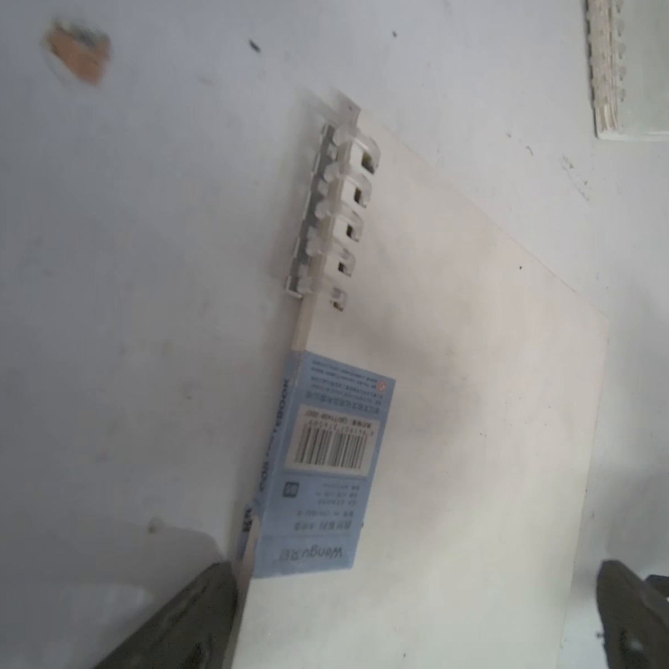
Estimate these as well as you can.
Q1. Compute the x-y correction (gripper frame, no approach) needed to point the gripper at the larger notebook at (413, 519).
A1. right 1.0 cm, then down 2.0 cm

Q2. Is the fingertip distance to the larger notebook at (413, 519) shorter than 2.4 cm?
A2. no

